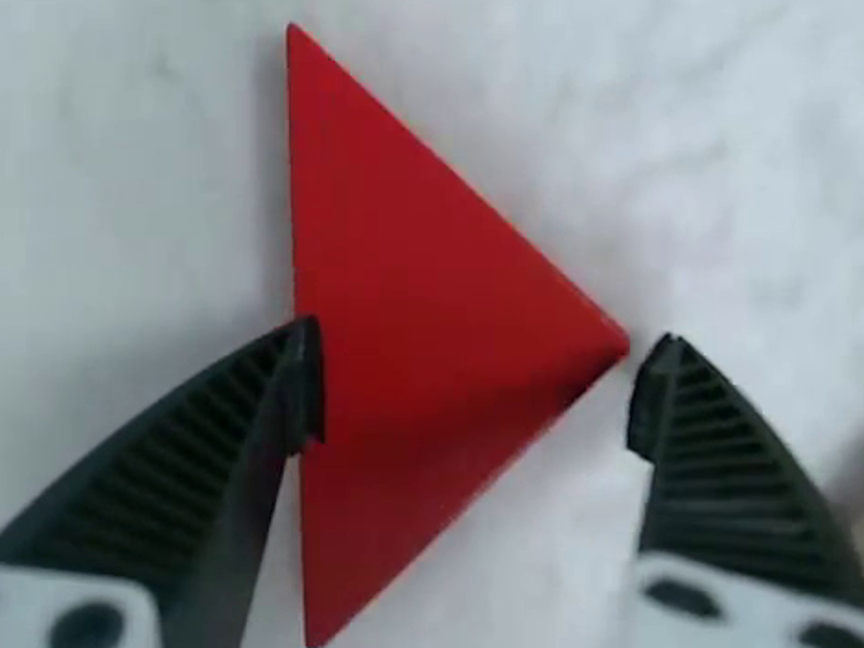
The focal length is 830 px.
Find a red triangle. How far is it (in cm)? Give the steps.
Pixel: (457, 341)
Edge pixels: (323, 335), (618, 326)
Apparent size = sqrt((618 - 323)^2 + (335 - 326)^2) = 295 px
True size: about 4.2 cm
Depth = focal length * true size / apparent size = 830 * 4.2 / 295 = 11.8 cm
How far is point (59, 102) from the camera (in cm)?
13.9
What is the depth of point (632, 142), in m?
0.124
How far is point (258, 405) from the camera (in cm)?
10.4
